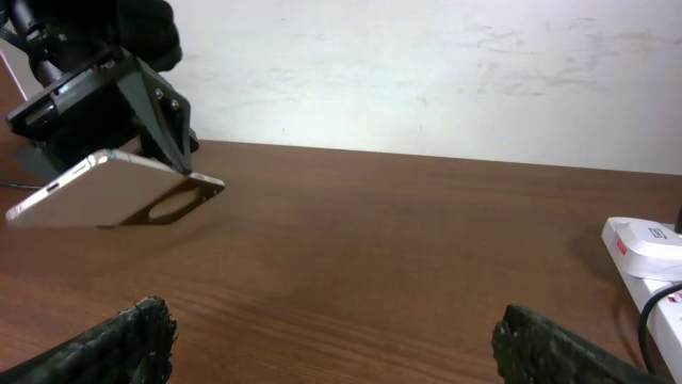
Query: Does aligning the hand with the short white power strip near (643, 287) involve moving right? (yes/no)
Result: yes
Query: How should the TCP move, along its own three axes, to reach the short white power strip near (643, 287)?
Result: 10.2 in right, 4.9 in down and 6.4 in forward
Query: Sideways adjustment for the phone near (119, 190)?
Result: 5.2 in left
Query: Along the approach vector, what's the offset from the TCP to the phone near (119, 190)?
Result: approximately 4.5 in
